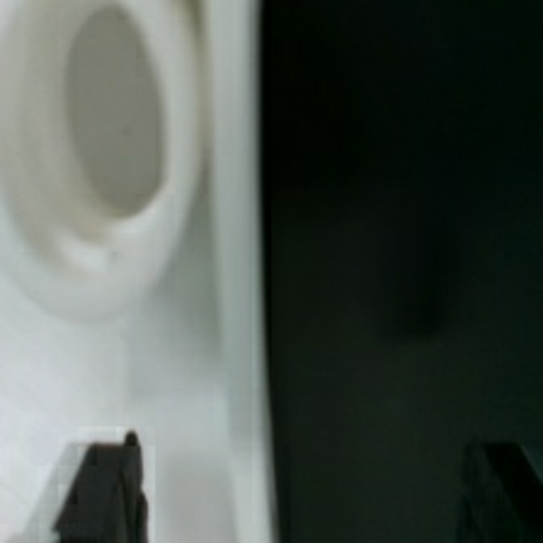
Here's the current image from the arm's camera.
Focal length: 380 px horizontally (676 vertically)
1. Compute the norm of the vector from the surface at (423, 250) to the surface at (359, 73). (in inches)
approximately 1.2 inches
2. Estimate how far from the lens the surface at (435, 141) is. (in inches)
approximately 3.6 inches
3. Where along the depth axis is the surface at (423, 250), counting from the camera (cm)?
approximately 9.6 centimetres
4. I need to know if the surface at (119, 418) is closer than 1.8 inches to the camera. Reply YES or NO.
NO
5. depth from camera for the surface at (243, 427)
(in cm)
approximately 10.2 centimetres
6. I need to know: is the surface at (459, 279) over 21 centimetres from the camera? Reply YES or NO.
NO
